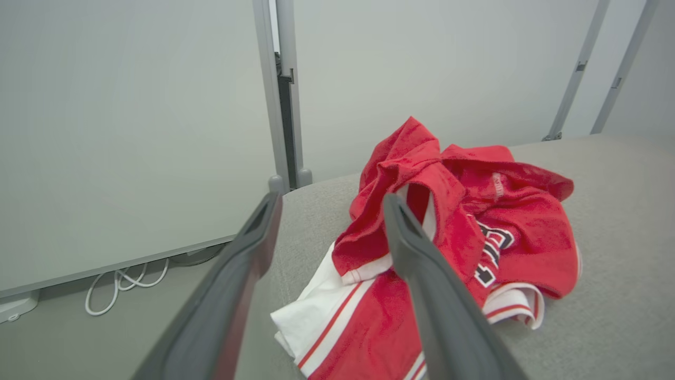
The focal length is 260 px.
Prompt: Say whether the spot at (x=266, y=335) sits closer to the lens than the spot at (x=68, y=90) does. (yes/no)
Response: yes

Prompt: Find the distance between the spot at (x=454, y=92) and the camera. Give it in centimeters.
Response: approx. 77.7 cm

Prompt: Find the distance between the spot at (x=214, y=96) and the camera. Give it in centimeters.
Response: approx. 54.6 cm

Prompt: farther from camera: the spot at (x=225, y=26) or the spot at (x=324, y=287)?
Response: the spot at (x=225, y=26)

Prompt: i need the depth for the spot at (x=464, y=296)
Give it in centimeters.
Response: approx. 6.4 cm

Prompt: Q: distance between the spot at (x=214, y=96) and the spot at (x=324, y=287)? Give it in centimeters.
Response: approx. 48.9 cm

